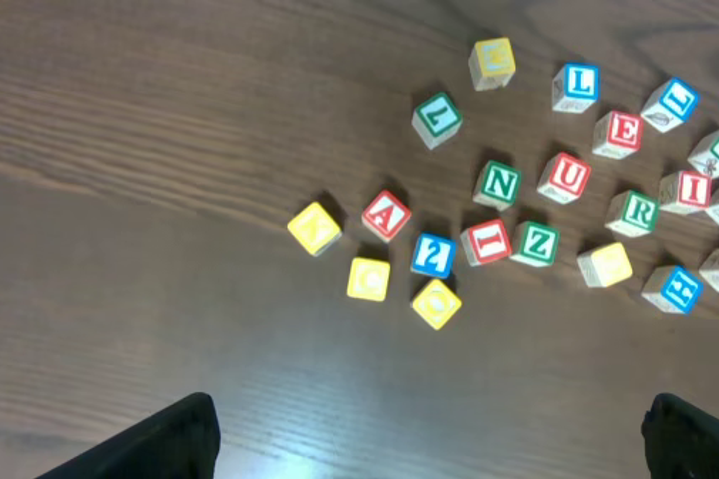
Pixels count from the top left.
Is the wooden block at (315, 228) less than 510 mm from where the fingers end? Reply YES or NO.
YES
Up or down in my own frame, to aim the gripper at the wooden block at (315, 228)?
down
